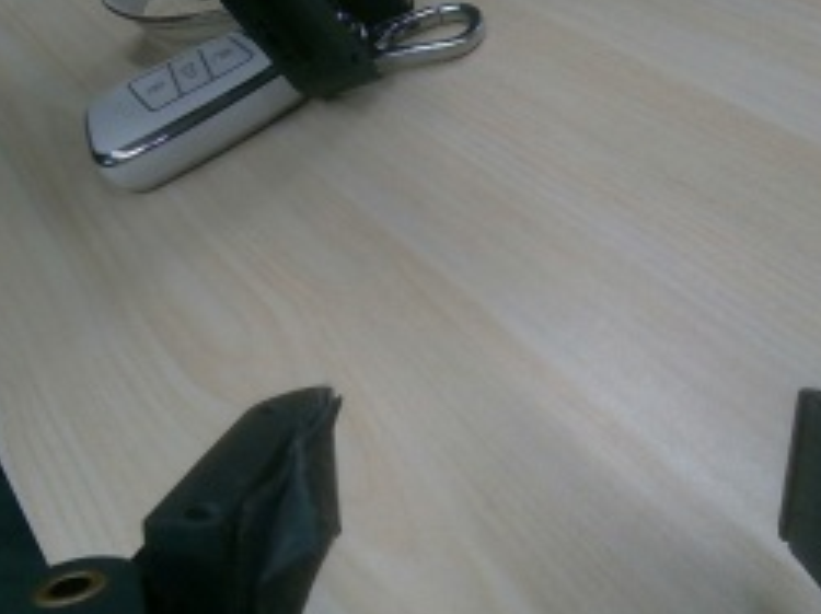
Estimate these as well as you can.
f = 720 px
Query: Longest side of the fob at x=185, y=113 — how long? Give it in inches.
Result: 2.3 in or so.
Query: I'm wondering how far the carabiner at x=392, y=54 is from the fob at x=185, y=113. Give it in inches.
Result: Roughly 2.4 in.
